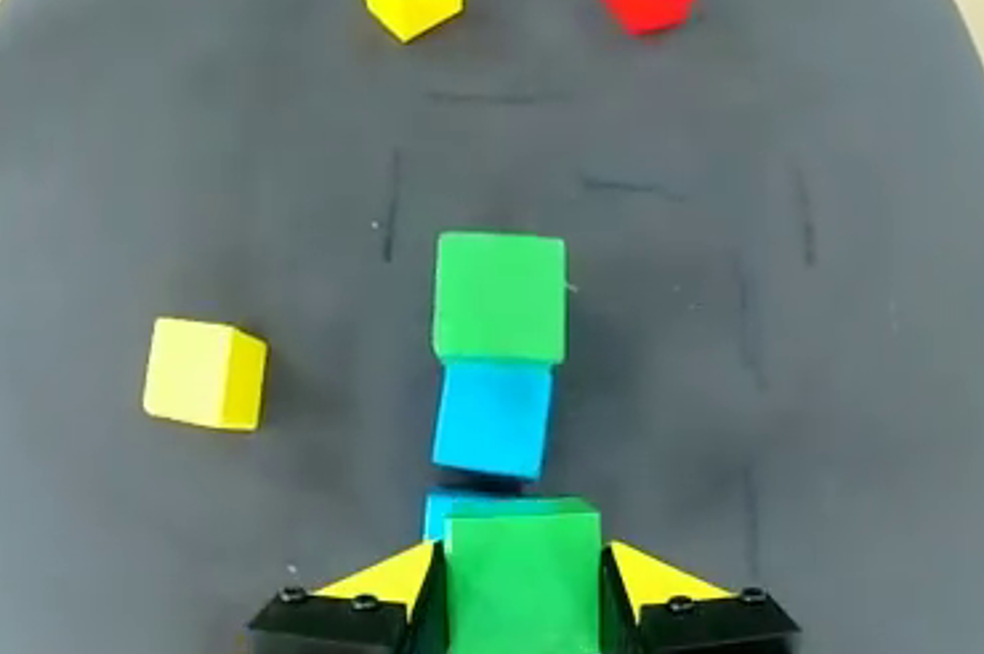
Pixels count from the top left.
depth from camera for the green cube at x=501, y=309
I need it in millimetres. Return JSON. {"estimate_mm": 130}
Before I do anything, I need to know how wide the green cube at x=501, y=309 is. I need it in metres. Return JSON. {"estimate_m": 0.030}
